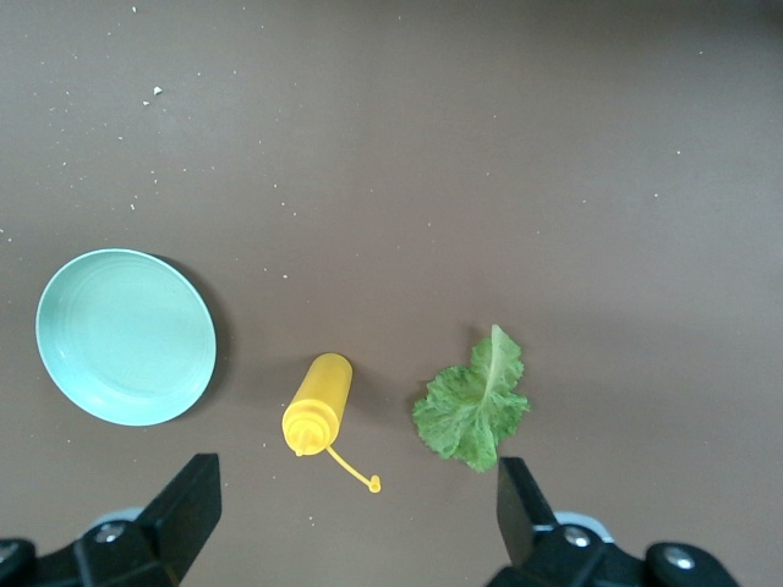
Compared with the fingertips, the bottle located at (317, 404) sits off to the side by 5 cm left.
To line up with the lettuce located at (474, 406), the gripper must shift right.
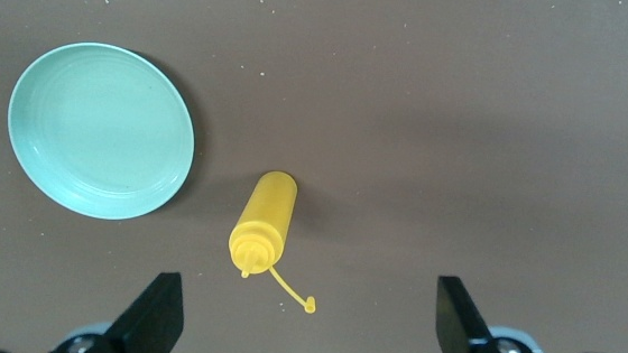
Compared with the fingertips, the mustard bottle located at (264, 220) sits off to the side by 6 cm left.
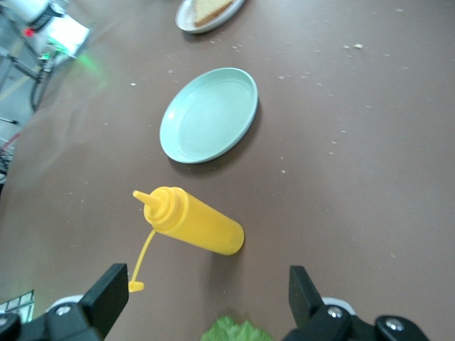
Compared with the fingertips, the green lettuce leaf located at (234, 331) sits off to the side by 2 cm right.
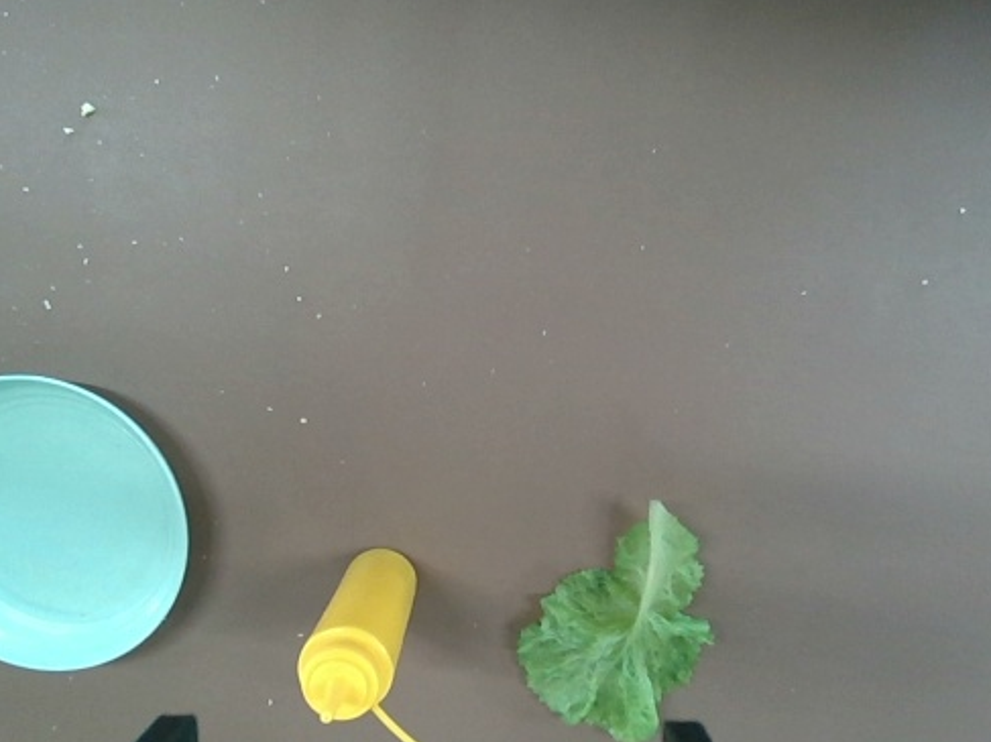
Compared with the fingertips, the ruffled green lettuce leaf located at (621, 635) sits off to the side by 10 cm right.
